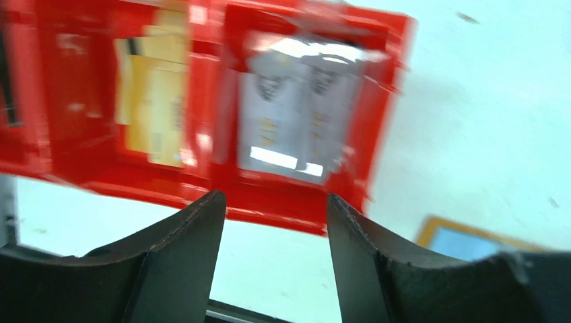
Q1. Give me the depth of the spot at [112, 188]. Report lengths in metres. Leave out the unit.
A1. 0.259

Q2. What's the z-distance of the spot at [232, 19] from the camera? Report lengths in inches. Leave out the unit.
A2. 7.3

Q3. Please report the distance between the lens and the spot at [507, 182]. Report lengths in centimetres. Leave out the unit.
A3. 26.3

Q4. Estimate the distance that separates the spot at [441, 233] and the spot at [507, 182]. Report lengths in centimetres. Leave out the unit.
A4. 7.5

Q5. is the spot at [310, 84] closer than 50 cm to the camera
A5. yes

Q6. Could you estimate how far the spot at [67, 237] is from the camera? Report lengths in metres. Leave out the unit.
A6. 0.341

